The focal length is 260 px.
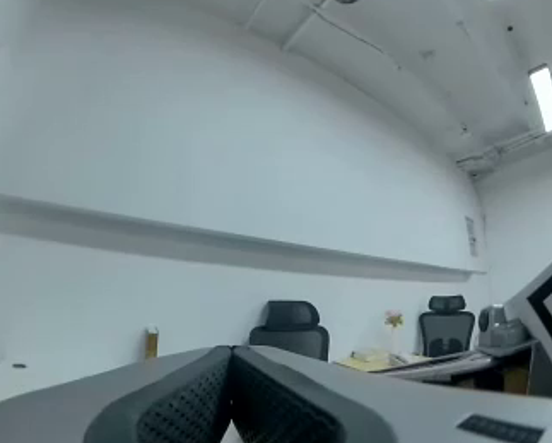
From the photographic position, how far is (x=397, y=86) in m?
2.42

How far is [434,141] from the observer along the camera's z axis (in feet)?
11.04

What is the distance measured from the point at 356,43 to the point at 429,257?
2136 mm

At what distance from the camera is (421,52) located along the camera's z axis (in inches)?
85.12

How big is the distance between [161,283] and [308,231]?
3.016ft

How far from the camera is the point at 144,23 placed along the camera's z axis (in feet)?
4.15

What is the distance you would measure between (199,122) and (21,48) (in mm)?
1105

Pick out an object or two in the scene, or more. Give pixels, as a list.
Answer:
- table [4, 387]

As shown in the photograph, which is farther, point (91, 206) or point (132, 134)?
point (132, 134)

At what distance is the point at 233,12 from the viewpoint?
5.329 feet

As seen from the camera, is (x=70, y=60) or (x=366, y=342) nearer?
(x=70, y=60)

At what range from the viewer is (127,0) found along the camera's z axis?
1.22 meters

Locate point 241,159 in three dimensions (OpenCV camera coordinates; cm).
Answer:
(-19.2, -35.7, 145.3)

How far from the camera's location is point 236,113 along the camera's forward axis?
1.51 meters

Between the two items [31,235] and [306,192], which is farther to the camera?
[306,192]

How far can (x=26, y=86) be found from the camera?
2.668ft

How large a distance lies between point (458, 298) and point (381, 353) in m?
1.18

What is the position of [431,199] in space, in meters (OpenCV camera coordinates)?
(1.822, -0.252, 2.875)
